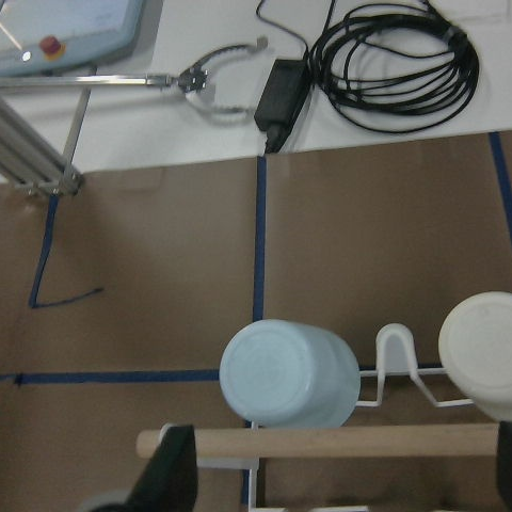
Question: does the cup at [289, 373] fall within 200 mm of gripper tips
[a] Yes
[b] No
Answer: [a]

